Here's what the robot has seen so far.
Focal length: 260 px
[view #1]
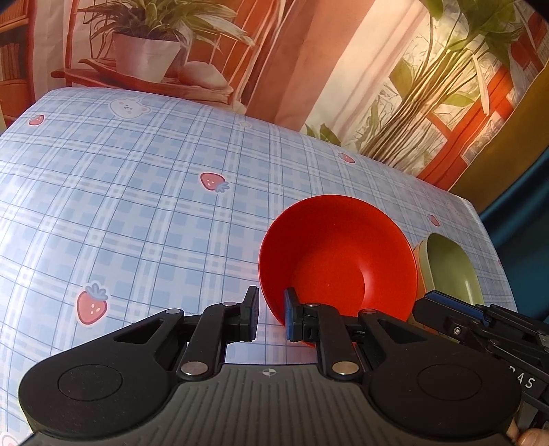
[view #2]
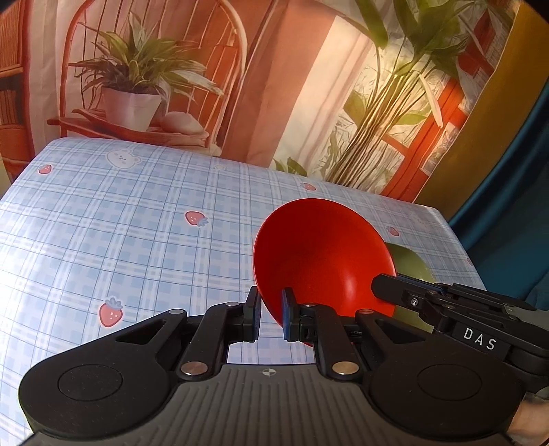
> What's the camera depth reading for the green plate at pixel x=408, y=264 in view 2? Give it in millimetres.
That's 343 millimetres.
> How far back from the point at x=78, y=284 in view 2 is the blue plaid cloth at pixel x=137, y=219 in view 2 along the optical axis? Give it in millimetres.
The blue plaid cloth at pixel x=137, y=219 in view 2 is 81 millimetres farther back.
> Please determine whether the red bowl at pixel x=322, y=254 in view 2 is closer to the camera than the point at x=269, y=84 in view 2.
yes
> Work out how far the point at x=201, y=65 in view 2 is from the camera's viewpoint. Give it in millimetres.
Somewhere near 391 millimetres.
